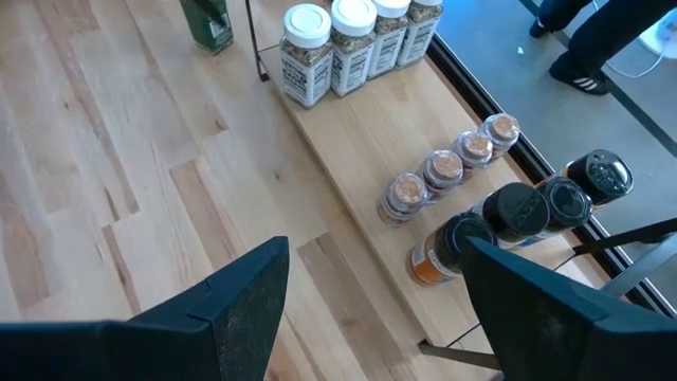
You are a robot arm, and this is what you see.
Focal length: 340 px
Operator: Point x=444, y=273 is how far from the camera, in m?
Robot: 0.278
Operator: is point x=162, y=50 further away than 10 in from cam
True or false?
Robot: true
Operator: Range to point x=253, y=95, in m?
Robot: 0.461
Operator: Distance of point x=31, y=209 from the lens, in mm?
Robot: 372
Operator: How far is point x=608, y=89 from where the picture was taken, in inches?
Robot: 64.0
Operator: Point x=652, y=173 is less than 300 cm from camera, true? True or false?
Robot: true
